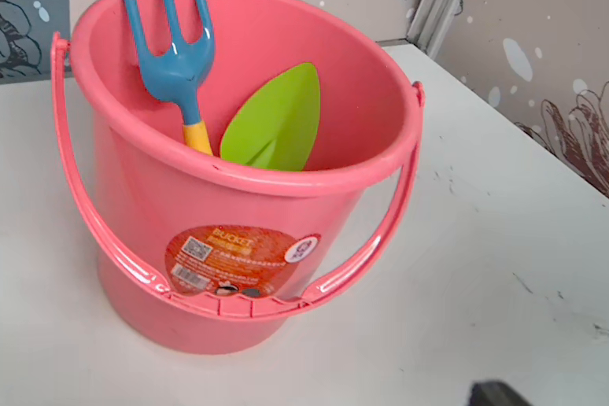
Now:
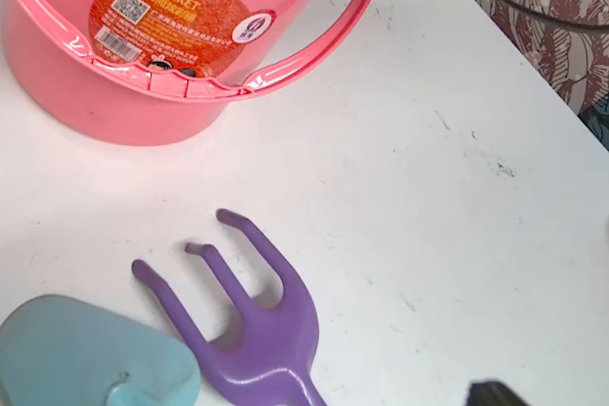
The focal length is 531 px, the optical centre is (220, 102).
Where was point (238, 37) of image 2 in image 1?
[290, 258]
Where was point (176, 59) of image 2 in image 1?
[240, 282]
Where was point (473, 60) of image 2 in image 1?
[547, 211]
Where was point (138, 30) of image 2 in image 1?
[205, 265]
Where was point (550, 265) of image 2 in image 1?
out of view
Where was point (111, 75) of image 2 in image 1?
[186, 306]
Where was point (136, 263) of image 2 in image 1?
out of view
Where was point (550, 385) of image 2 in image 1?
out of view
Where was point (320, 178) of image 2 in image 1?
[398, 365]
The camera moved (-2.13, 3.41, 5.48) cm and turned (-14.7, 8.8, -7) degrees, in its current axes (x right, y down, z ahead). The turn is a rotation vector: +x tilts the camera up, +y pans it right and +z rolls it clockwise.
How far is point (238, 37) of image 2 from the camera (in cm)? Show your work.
Same point in image 1: (290, 258)
Lens distortion: small, but non-square pixels can throw off triangulation
Depth by eye ≈ 24.3 cm
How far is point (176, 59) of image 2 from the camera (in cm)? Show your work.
Same point in image 1: (240, 282)
Lens distortion: small, but non-square pixels can throw off triangulation
Depth by eye ≈ 24.8 cm
